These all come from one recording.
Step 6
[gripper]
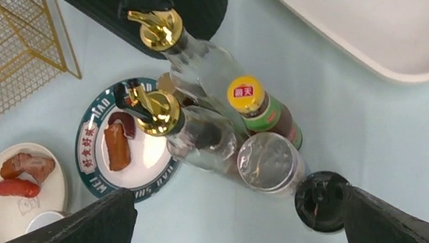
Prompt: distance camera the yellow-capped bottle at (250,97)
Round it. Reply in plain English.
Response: The depth is 13 inches.

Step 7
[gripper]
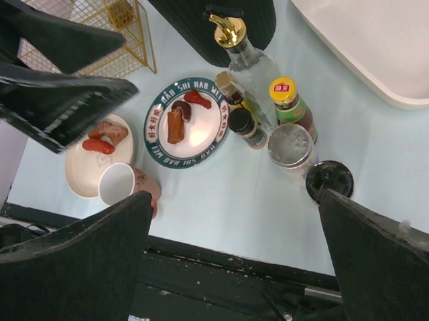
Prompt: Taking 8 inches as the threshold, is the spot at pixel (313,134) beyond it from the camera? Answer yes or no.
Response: yes

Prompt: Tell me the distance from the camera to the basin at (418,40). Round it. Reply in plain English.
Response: I'd say 18 inches.

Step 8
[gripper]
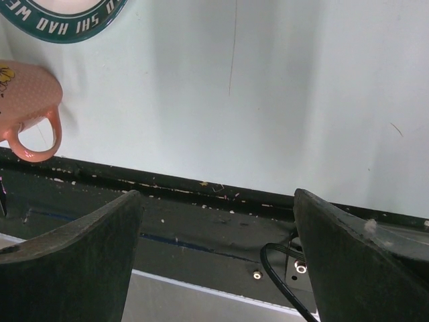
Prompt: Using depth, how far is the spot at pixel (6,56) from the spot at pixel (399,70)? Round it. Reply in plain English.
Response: Just about 16 inches.

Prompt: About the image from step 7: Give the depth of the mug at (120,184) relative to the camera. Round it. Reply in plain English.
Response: About 22 inches.

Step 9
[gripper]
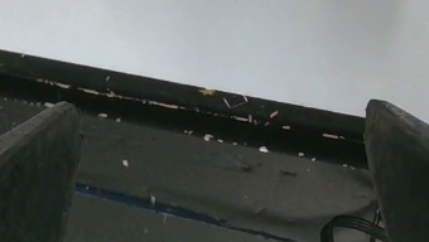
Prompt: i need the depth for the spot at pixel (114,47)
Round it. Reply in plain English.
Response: The camera is 12 inches from the spot at pixel (114,47).

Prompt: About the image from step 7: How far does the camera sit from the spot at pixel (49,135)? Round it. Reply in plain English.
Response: Estimated at 10 inches.

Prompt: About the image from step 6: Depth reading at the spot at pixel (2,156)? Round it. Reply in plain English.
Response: Maybe 26 inches.

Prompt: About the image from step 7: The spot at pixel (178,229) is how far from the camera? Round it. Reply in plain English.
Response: The spot at pixel (178,229) sits about 22 inches away.

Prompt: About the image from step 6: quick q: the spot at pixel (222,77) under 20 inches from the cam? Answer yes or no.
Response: yes

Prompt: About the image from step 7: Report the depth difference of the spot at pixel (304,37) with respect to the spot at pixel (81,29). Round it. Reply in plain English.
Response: 10 inches more distance.

